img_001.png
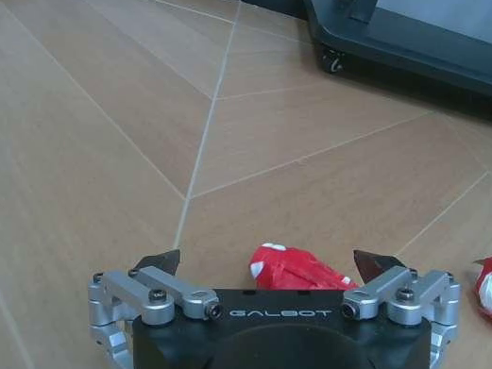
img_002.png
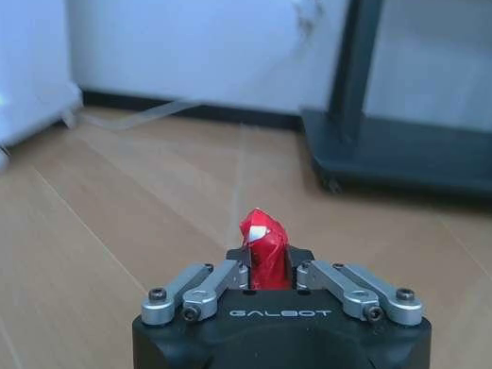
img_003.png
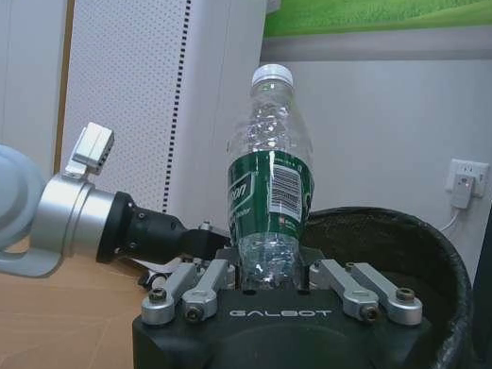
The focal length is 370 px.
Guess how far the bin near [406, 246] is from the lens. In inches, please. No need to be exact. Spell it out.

Twelve inches.

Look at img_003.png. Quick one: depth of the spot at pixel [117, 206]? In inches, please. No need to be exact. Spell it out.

Thirteen inches.

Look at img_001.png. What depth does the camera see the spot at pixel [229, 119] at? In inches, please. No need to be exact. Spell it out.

Eighteen inches.

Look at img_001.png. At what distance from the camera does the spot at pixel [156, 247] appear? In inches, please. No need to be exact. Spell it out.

Eleven inches.

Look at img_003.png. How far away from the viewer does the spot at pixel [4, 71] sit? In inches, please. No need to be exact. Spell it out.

Fifty-six inches.

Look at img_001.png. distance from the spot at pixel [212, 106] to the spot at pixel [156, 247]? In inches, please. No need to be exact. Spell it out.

Ten inches.

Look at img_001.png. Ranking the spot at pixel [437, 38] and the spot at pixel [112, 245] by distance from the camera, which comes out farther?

The spot at pixel [437, 38].

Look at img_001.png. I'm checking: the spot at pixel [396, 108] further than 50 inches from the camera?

Nope.

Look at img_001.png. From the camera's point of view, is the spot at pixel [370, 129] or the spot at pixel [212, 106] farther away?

The spot at pixel [370, 129].

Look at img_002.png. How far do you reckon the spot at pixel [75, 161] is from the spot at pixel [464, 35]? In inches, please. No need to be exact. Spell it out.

Forty-one inches.

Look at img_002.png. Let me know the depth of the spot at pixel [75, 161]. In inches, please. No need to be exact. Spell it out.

Thirty inches.

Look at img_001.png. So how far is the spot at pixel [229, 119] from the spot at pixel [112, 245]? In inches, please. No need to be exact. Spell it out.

Nine inches.

